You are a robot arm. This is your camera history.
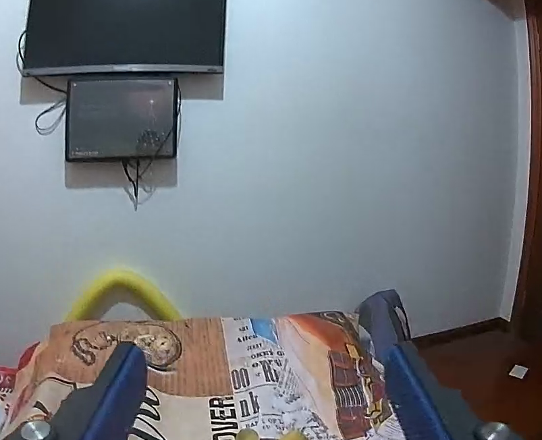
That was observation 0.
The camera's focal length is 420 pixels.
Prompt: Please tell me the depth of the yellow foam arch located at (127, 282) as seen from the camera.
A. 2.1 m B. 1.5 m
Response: B

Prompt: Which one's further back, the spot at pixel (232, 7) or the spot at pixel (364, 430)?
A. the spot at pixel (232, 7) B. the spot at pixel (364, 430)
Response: A

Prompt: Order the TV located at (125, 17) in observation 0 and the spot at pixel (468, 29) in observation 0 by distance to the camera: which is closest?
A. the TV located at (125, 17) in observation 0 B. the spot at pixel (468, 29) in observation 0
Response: A

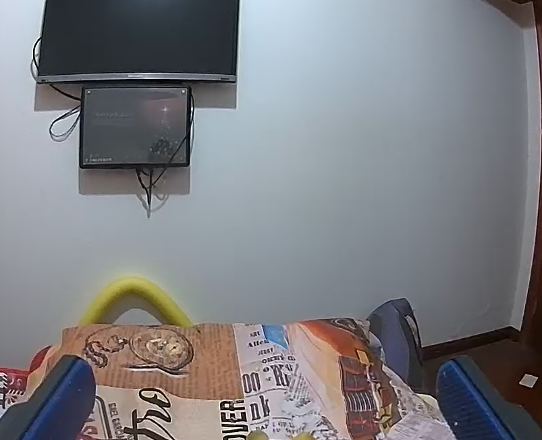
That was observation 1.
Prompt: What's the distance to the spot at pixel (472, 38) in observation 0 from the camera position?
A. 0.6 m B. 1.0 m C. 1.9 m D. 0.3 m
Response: C

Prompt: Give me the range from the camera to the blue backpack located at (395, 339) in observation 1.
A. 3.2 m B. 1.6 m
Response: B

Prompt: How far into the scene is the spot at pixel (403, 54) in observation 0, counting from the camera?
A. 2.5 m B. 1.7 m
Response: B

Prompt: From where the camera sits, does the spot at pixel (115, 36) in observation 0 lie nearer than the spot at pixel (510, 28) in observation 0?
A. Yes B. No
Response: A

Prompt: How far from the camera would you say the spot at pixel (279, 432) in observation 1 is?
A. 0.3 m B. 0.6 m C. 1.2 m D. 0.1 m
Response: B

